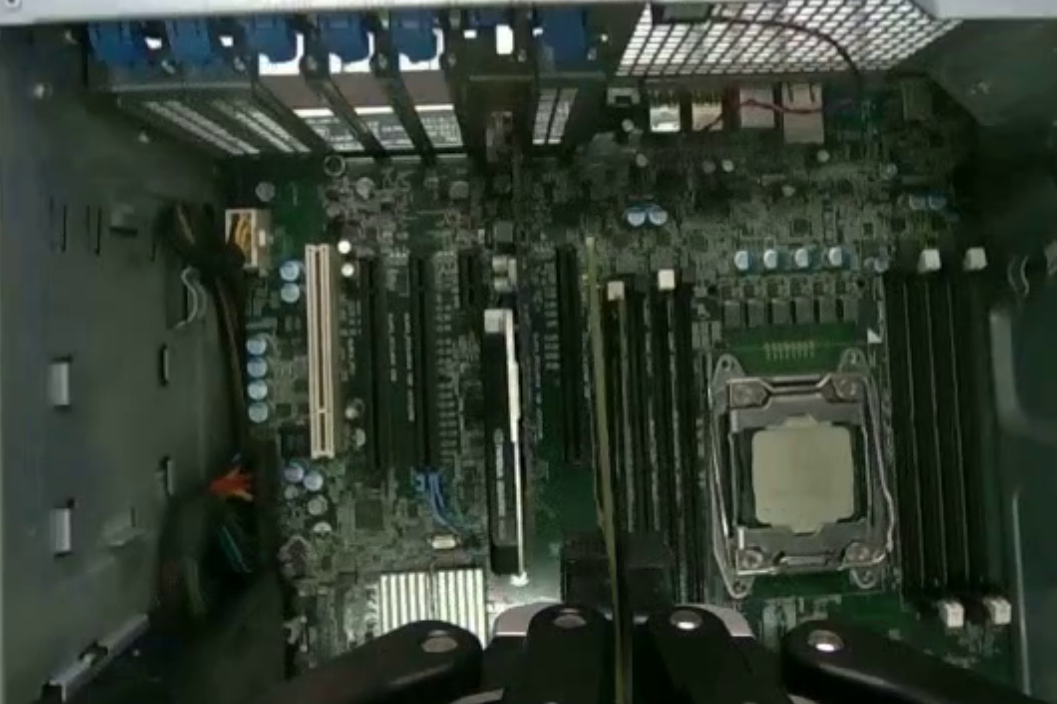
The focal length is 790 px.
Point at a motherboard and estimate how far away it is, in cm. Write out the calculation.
Location: (681, 342)
Endpoints: (252, 430), (982, 376)
Size in pixels = sqrt((982 - 252)^2 + (430 - 376)^2) = 732 px
True size ≈ 31.3 cm
Distance = focal length * true size / size in pixels = 790 * 31.3 / 732 = 33.8 cm
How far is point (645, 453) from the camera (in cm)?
33.4
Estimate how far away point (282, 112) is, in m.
0.263
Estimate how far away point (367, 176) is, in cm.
33.7
